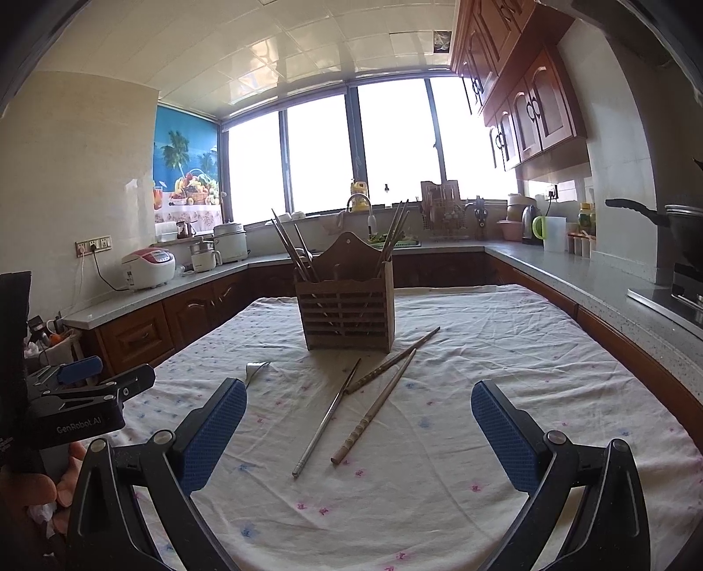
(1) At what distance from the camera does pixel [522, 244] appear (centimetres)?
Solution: It's about 131.9 centimetres away.
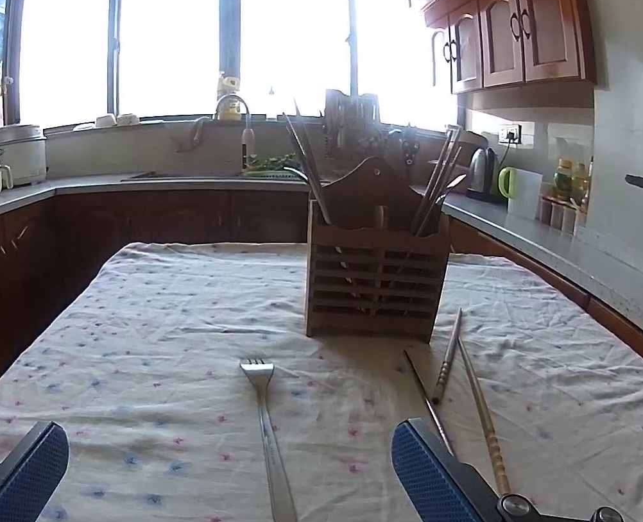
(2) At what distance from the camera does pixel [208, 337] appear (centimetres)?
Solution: It's about 37.5 centimetres away.
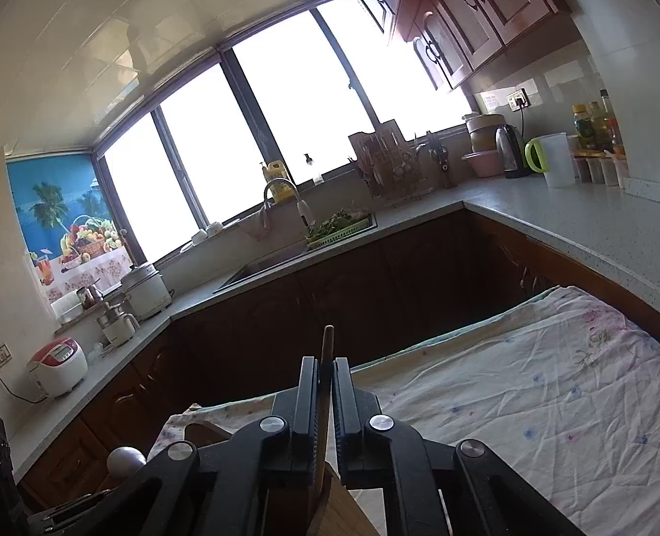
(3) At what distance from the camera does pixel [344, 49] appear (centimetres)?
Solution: It's about 151.6 centimetres away.
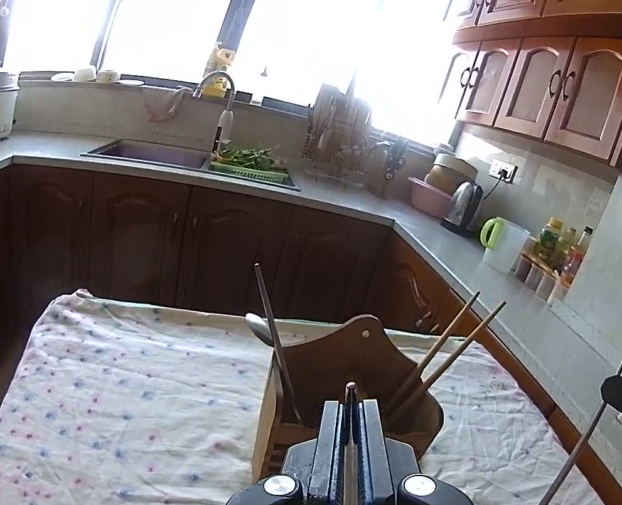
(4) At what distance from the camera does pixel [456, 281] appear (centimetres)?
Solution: It's about 93.7 centimetres away.
